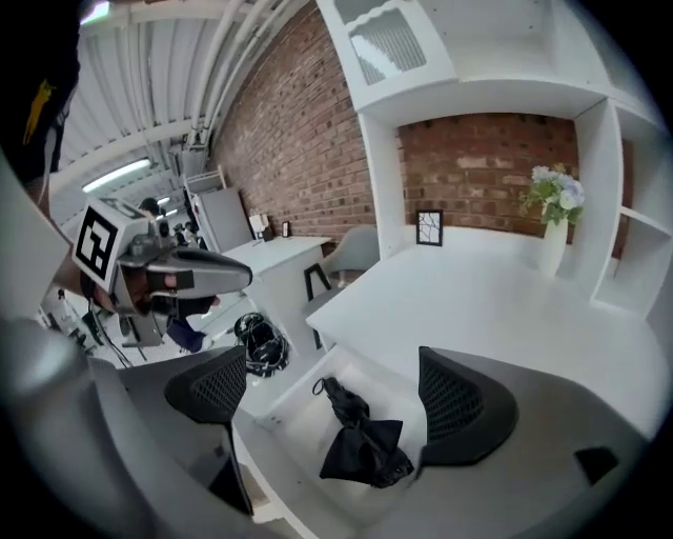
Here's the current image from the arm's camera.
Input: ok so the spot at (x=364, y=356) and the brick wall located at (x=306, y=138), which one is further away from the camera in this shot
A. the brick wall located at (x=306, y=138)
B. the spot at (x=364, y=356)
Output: A
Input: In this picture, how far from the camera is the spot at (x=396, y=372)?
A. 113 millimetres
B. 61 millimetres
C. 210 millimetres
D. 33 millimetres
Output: C
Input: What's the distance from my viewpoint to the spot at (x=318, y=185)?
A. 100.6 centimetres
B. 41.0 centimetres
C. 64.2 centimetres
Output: A
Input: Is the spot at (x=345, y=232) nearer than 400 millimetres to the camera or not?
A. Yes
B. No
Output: B
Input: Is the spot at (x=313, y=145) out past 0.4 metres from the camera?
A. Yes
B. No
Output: A
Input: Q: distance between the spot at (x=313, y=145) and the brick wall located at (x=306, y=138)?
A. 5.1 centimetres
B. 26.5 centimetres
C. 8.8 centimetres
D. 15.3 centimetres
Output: C
